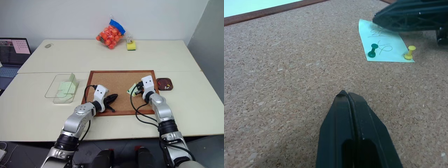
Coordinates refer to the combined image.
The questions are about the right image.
| estimated depth of the spot at pixel <310, 95> | 11 cm |
| the spot at pixel <366, 50> or the spot at pixel <352, 95> farther away | The spot at pixel <366, 50> |
| range the spot at pixel <360, 14> to the yellow pushpin at <410, 52> | 11 cm |
| depth to the yellow pushpin at <410, 52> | 14 cm |
